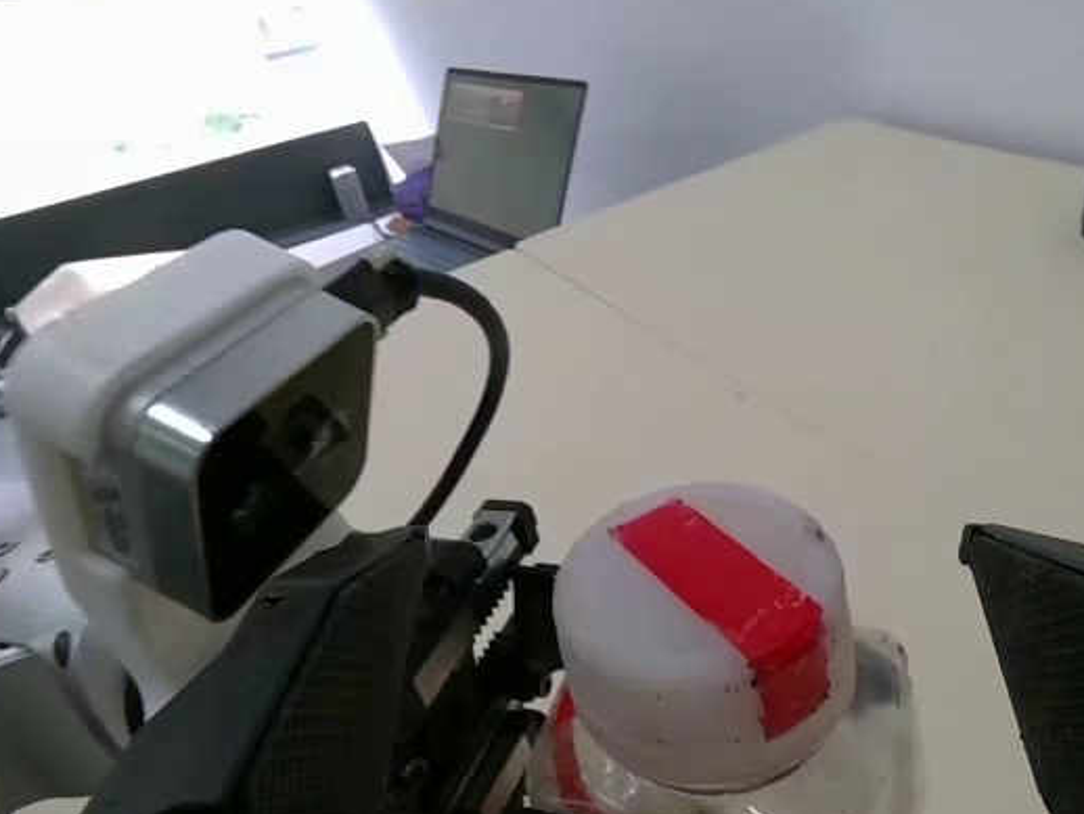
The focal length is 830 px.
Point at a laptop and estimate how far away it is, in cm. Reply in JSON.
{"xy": [503, 149], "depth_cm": 94.9}
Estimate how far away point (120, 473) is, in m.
0.106
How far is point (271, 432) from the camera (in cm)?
11.5
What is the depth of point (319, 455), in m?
0.130
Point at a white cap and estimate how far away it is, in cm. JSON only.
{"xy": [704, 624], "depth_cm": 9.3}
